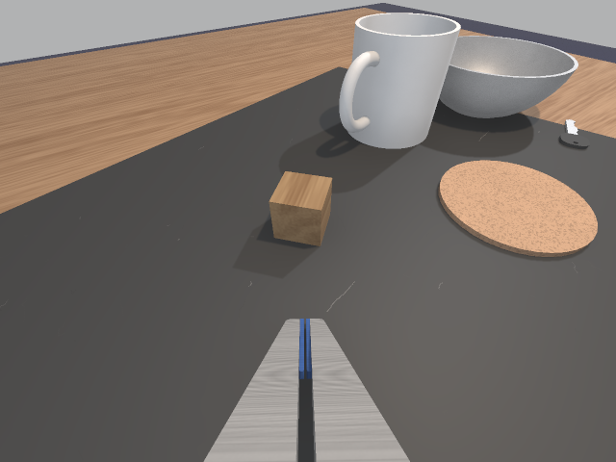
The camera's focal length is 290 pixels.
farther one between the key at (573, 137) and the mug at (396, 77): key
the cube at (301, 208) depth estimate (inches): 6.4
depth reading for the bowl at (502, 89) (inches): 9.8
the coaster at (517, 208) camera depth (inches): 7.9
point (118, 117) or point (123, 261) in front: point (123, 261)
